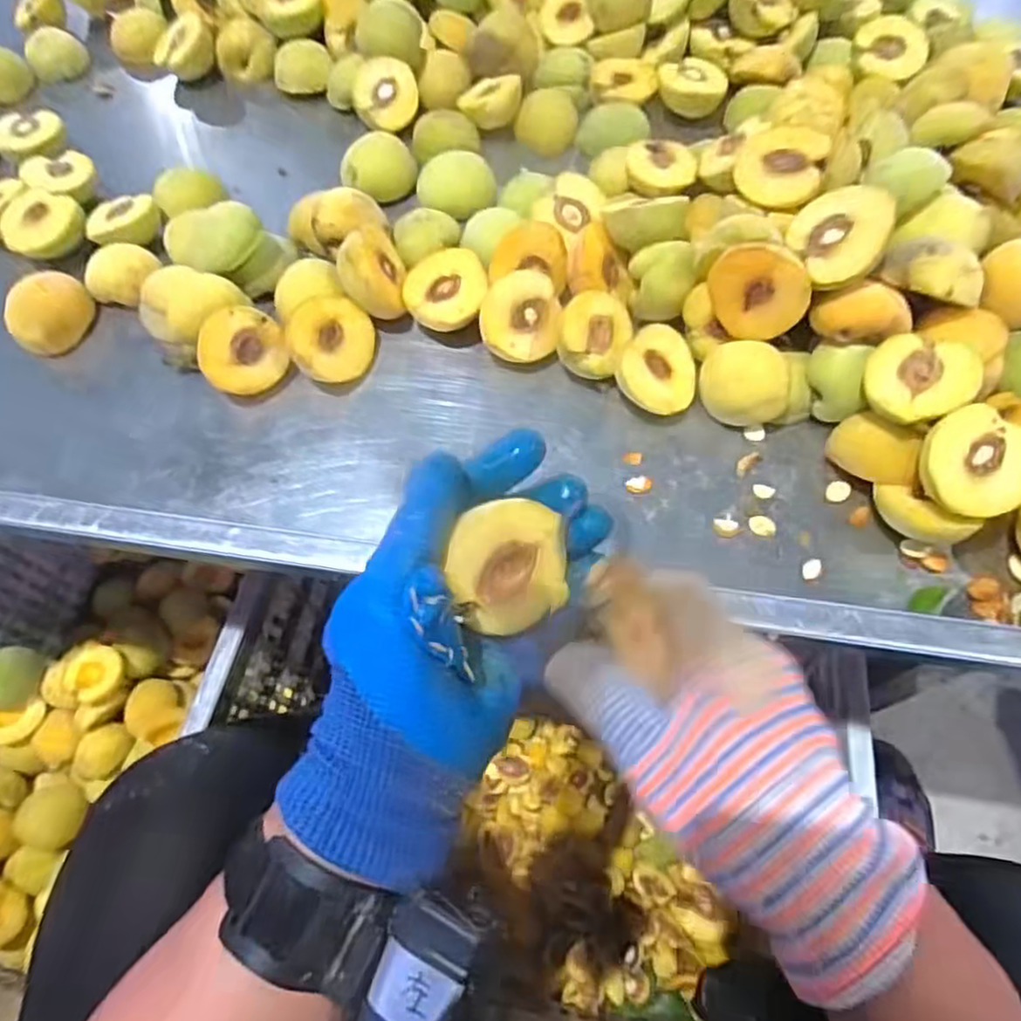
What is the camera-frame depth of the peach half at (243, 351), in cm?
46.9
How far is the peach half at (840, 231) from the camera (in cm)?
41.5
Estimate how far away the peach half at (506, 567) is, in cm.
28.8
